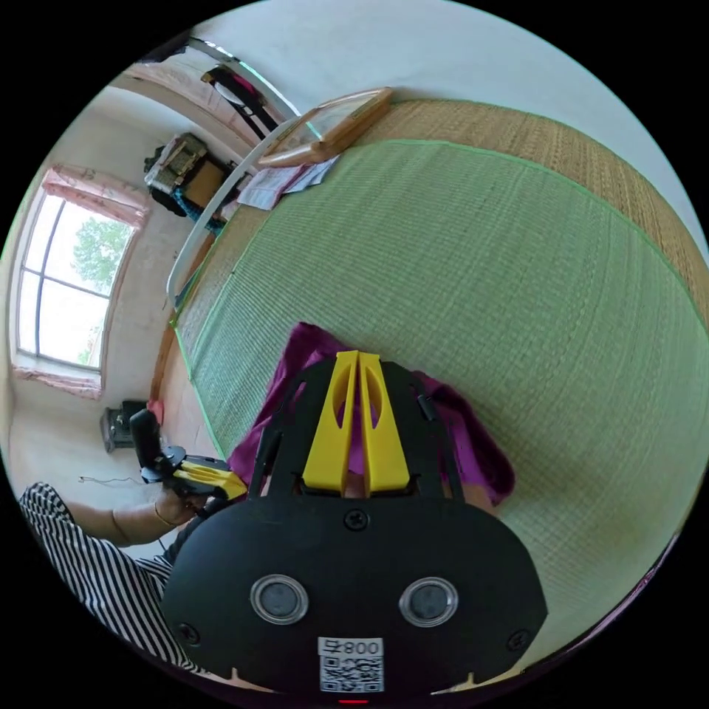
3D dist the point at [384, 292] to the point at [506, 490]	12.4 inches.
the point at [387, 278] or the point at [251, 258] in front	The point at [387, 278].
distant one of the point at [376, 200], the point at [506, 490]	The point at [376, 200].
camera range to the point at [247, 241]	21.6 inches.
dist the point at [387, 278] to the point at [376, 200]	7.7 inches.
